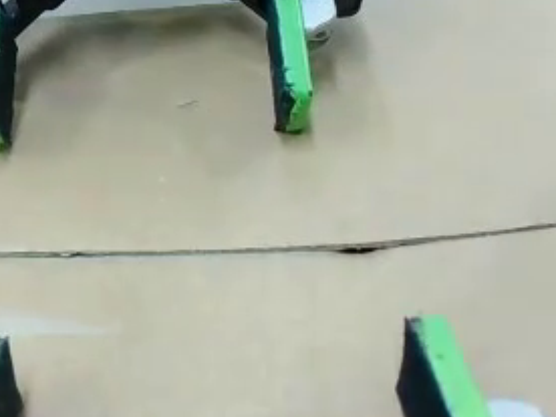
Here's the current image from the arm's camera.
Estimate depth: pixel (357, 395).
15 cm

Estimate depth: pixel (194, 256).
17 cm

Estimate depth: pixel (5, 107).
21 cm

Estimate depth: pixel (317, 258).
17 cm

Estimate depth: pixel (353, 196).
18 cm

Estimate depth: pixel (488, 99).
21 cm

